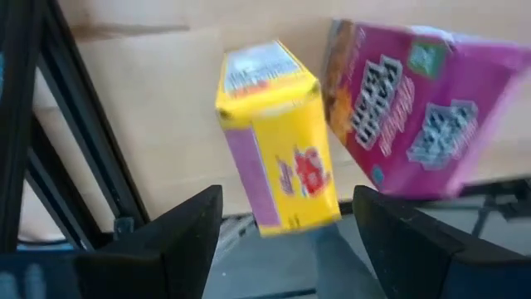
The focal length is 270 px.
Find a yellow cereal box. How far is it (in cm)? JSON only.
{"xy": [278, 142], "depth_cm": 11.0}
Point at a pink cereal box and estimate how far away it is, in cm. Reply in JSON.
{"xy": [415, 108], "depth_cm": 11.4}
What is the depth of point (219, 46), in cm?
20.5
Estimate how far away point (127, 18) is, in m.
0.191
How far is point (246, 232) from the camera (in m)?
0.294
